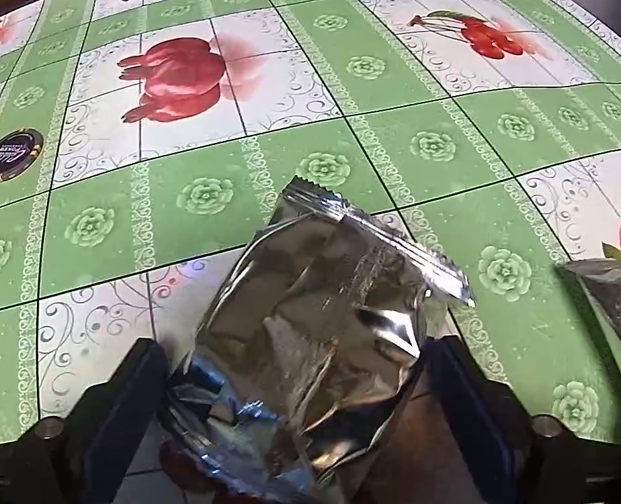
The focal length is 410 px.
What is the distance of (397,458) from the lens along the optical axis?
10.5 centimetres

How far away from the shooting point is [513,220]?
153 mm

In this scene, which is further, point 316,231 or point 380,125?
point 380,125

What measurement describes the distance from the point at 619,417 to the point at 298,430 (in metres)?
0.115

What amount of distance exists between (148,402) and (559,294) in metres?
0.142

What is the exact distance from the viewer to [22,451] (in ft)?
0.197

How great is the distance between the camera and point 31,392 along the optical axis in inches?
4.38

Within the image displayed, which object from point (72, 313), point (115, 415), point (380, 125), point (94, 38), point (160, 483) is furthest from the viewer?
point (94, 38)

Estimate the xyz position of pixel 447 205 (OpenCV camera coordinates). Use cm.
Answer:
(5.4, -1.8, 15.7)

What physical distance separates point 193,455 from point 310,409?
0.038 m

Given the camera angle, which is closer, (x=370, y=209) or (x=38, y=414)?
(x=38, y=414)

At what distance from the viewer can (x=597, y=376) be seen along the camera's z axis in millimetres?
116

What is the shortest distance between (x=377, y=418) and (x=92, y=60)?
0.862ft

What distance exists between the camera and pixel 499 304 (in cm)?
13.3

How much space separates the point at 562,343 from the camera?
124 mm

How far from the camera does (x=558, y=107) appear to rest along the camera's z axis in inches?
7.79

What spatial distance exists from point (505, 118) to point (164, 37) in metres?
0.213

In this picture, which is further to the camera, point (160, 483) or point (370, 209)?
point (370, 209)

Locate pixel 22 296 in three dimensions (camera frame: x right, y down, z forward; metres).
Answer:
(-0.110, 0.018, 0.131)

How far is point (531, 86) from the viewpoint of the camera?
208 mm

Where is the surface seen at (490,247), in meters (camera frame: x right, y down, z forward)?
(0.068, -0.001, 0.146)

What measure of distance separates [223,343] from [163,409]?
1.12 inches

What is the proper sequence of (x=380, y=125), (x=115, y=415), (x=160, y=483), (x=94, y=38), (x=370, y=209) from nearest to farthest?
1. (x=115, y=415)
2. (x=160, y=483)
3. (x=370, y=209)
4. (x=380, y=125)
5. (x=94, y=38)
